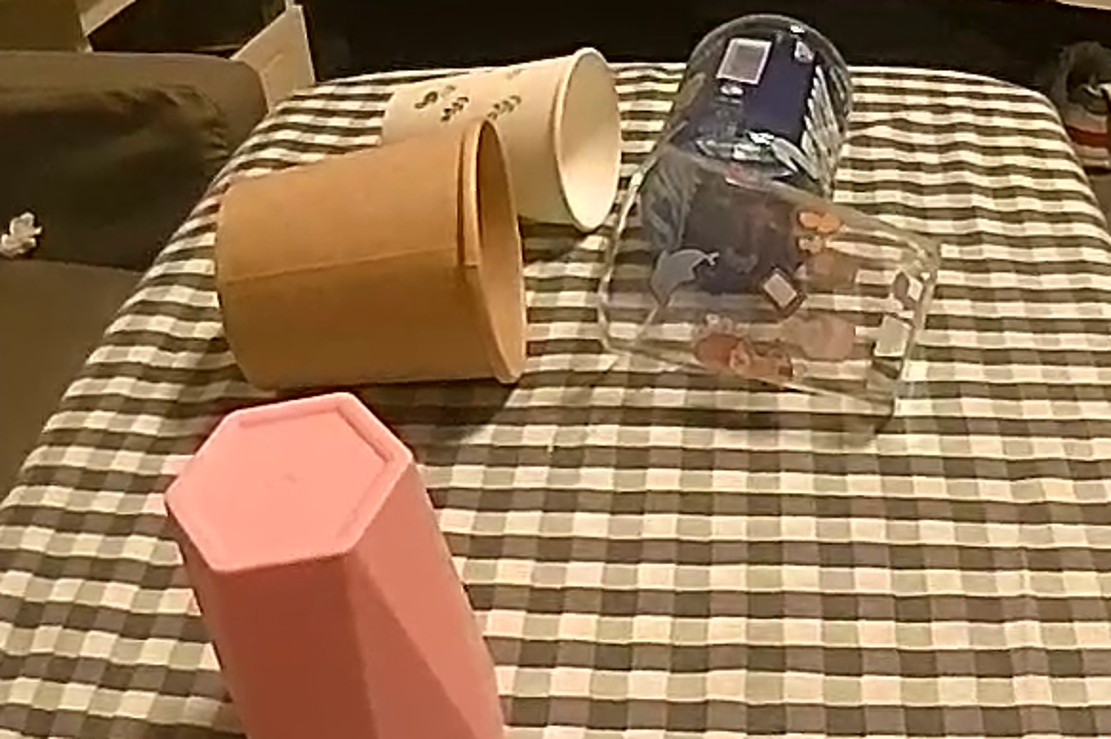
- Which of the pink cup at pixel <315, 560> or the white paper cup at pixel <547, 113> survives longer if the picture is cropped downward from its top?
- the pink cup
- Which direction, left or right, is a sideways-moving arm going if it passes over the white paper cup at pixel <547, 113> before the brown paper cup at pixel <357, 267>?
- left
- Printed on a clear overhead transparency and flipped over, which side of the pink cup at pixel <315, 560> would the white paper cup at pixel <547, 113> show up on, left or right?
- left
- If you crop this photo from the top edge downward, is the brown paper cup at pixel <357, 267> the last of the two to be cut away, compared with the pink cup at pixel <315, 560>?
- no
